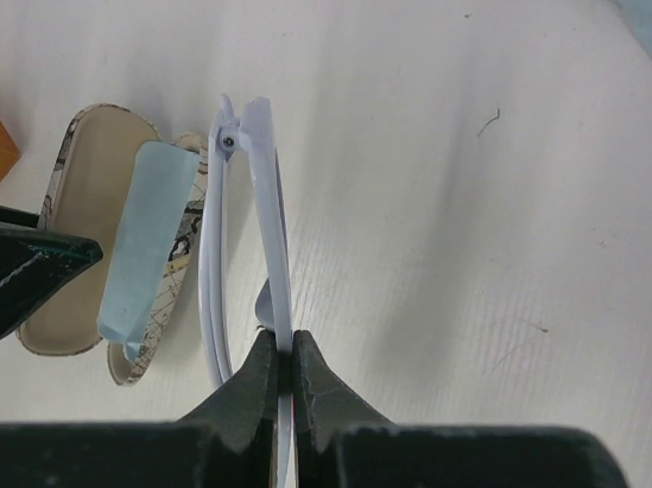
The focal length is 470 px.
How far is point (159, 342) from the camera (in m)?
0.314
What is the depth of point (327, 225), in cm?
27.3
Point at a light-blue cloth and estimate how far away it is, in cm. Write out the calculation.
Pixel: (165, 166)
Endpoints: (121, 343), (171, 145)
Span in the image = sqrt((171 - 121)^2 + (343 - 145)^2) = 204 px
Physical span ≈ 12.6 cm
Depth = focal length * physical span / span in the image = 470 * 12.6 / 204 = 29.0 cm
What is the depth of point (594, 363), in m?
0.230
